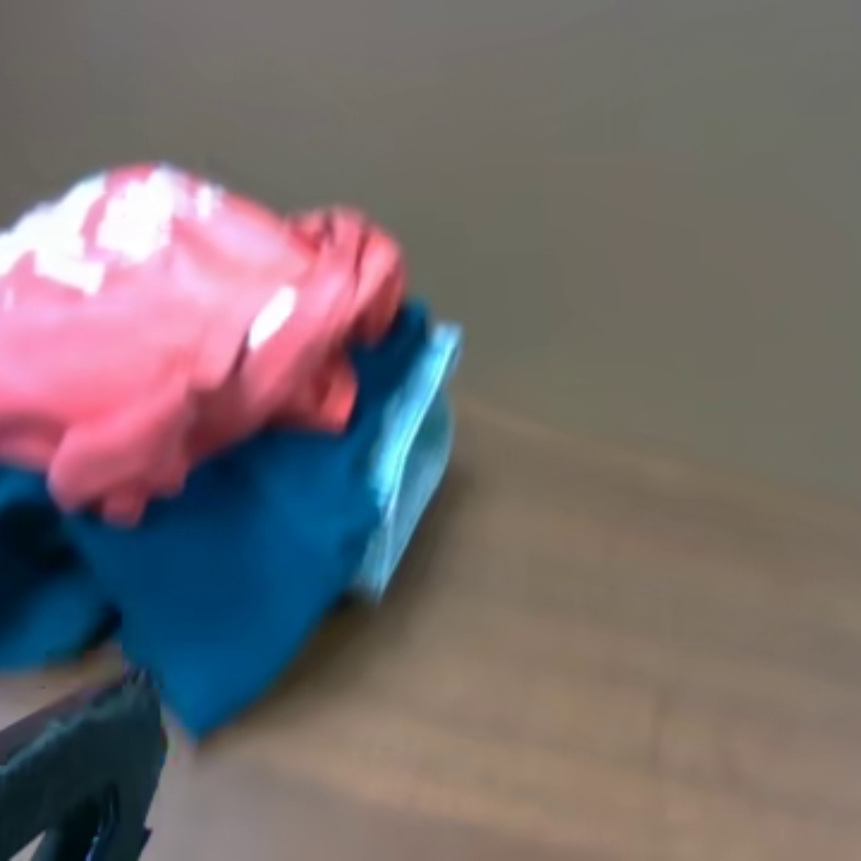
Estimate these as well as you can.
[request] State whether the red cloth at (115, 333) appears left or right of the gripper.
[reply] left
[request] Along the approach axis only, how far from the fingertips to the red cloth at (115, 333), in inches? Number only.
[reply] 8.4
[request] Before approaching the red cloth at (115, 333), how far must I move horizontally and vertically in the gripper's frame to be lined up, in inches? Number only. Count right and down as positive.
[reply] -6.5, 1.0
